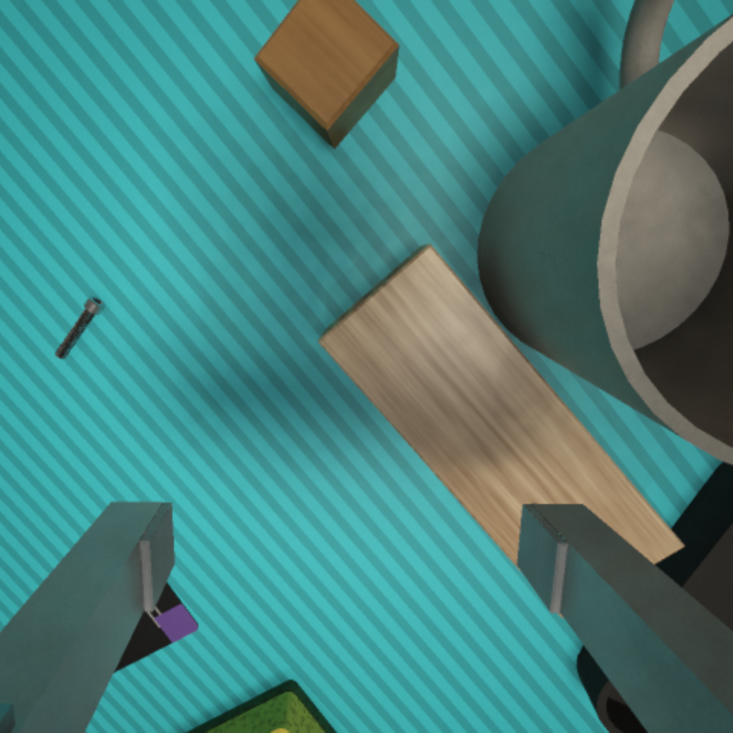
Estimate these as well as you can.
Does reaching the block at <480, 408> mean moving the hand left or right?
right
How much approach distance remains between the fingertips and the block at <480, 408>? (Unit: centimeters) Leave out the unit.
5.1
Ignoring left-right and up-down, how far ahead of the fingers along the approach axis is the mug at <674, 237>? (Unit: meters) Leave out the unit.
0.069
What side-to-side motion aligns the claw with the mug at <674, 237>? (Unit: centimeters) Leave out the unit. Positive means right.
12.3
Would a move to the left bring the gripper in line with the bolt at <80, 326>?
yes
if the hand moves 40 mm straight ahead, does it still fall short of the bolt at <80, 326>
yes
